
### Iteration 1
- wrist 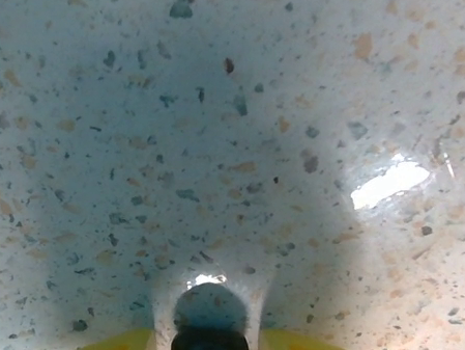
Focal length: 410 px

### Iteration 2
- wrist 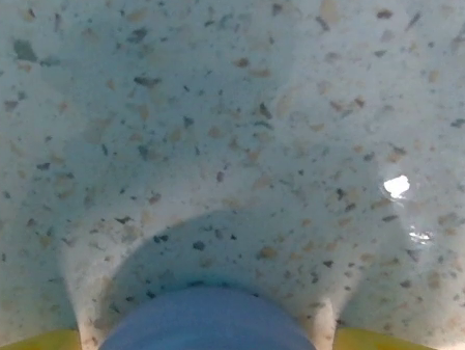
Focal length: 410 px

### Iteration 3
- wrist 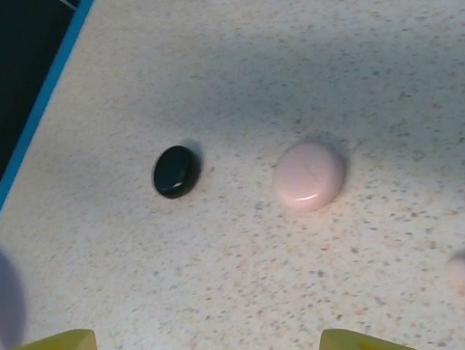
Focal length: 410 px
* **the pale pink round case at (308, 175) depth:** 274 millimeters
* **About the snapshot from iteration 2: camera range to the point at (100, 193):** 76 millimeters
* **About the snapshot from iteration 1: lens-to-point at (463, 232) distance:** 81 millimeters
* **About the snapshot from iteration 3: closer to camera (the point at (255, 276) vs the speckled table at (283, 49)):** The point at (255, 276)
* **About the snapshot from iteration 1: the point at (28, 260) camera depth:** 82 millimeters
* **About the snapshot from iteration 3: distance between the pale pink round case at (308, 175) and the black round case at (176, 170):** 129 millimeters
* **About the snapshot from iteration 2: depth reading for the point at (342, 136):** 75 millimeters
